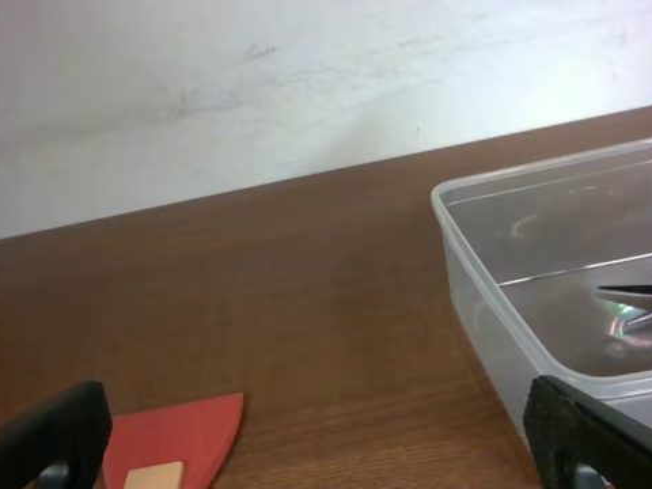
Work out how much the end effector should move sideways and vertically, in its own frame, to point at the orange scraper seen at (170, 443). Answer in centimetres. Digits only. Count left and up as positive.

+9.7, -16.8

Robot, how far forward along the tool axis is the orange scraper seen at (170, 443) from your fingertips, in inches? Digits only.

5.0

